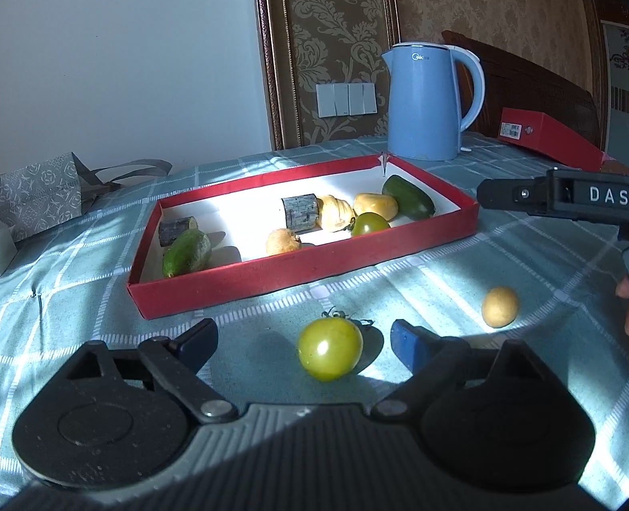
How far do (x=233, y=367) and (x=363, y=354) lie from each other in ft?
0.254

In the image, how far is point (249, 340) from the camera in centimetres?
18.4

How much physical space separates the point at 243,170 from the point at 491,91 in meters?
0.905

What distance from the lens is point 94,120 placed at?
1.742 feet

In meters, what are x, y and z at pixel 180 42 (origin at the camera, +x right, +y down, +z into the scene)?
(-0.317, -0.508, 0.525)

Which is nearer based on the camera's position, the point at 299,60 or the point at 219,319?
the point at 219,319

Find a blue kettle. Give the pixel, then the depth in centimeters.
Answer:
(428, 104), 47.1 centimeters

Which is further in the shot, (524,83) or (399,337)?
(524,83)

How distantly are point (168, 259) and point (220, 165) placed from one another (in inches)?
16.57

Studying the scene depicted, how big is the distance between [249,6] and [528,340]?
80.5cm

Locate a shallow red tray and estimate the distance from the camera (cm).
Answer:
(250,282), 20.8 cm

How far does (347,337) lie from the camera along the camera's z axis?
133 mm

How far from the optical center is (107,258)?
28.0 cm

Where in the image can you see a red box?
[555,138]

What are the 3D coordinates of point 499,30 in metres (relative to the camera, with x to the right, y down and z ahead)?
(0.811, -0.957, 0.815)

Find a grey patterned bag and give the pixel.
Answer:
(37, 192)

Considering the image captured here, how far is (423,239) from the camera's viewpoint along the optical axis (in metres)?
0.244

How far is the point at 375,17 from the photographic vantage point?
24.24 inches

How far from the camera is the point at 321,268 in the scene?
22.3 cm

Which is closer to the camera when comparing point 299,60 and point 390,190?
point 390,190

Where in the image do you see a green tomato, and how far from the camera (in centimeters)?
(330, 349), 13.1 centimeters

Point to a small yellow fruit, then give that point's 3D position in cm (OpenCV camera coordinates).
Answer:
(499, 307), at (11.8, 3.3, 16.2)

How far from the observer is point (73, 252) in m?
0.301
